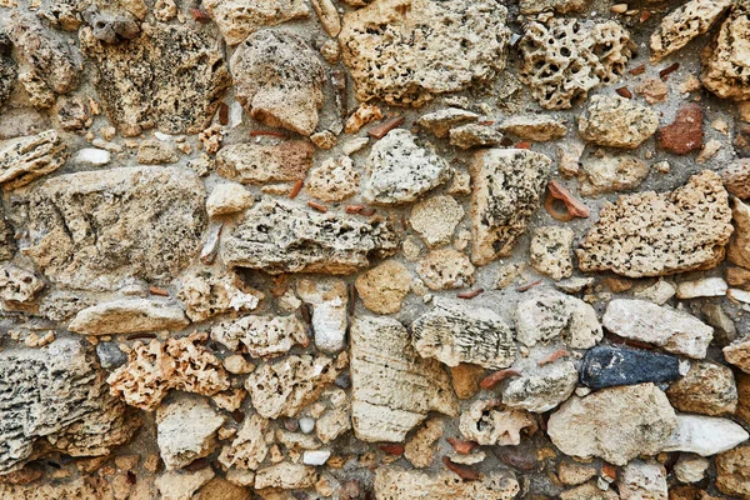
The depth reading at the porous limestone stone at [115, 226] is 1.123 m.
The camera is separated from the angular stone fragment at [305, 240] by 1.068 m.
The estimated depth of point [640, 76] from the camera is 1.072 m.
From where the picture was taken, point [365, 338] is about 1.106 m away.
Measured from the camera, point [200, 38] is 1.110 m away.
